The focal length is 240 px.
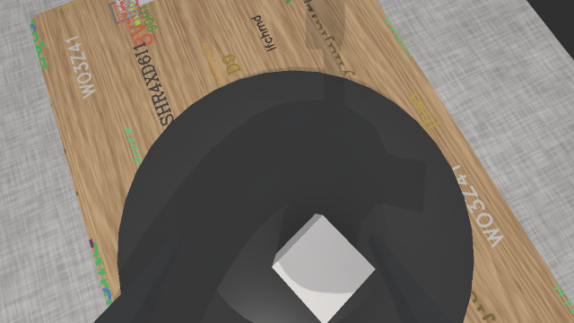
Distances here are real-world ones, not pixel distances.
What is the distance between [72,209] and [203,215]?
0.357ft

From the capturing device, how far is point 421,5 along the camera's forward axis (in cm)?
22.5

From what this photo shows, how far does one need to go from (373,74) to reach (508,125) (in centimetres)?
12.1

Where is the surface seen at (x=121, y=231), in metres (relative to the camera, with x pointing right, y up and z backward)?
(-0.118, -0.050, -0.168)

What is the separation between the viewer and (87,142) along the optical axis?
0.664 ft

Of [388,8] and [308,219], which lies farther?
[388,8]

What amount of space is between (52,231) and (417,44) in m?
0.35

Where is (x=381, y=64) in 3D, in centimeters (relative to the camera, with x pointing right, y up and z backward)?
(8.6, 8.8, -21.3)

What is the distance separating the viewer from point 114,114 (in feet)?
0.68

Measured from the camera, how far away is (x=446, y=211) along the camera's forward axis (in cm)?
17.1

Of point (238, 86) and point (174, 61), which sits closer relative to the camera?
point (238, 86)

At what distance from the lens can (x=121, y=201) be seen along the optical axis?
19.2 centimetres

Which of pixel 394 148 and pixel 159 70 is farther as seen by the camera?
pixel 159 70

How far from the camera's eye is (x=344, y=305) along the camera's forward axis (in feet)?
0.56

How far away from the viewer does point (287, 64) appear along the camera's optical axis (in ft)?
0.70

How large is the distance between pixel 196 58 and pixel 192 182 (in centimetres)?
11.6

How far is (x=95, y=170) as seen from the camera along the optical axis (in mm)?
198
